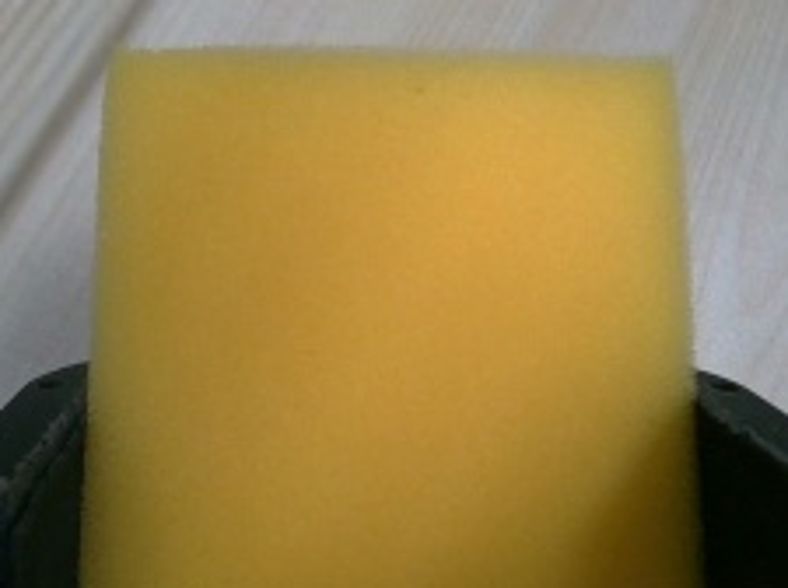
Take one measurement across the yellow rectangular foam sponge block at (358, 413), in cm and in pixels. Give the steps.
Real span ≈ 6.3 cm
Opposite edges: (92, 413), (688, 413)
Span in the image = 688 - 92 = 596 px
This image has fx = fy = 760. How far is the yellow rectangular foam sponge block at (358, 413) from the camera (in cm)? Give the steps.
Depth = focal length · real span / span in the image = 760 · 6.3 / 596 = 8.0 cm
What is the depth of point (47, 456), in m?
0.073
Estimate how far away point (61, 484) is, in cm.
7.5
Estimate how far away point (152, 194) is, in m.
0.079
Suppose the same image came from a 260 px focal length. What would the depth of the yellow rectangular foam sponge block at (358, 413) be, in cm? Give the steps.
Depth = focal length · real span / span in the image = 260 · 6.3 / 596 = 2.7 cm
